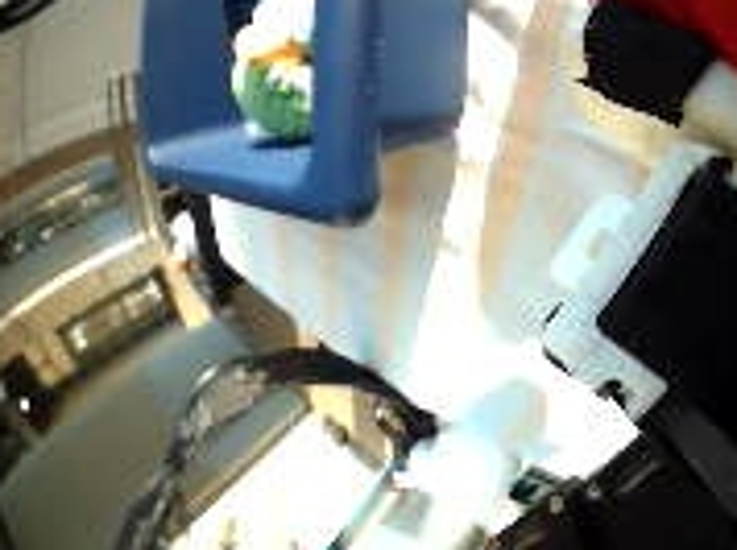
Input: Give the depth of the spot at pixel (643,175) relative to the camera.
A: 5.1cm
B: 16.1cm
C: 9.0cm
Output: C
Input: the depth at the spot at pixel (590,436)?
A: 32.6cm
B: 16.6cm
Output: B
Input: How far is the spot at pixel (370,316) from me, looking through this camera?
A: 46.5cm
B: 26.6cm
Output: B
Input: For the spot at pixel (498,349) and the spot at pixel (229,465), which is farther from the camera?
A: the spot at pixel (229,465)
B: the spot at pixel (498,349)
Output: A
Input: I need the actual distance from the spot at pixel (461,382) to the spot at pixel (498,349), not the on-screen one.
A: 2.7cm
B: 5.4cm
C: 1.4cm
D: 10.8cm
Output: B
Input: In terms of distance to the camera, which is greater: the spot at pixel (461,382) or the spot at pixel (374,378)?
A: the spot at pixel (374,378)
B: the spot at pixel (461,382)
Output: A
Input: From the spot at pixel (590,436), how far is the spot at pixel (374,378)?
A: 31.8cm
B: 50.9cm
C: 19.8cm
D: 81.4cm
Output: C
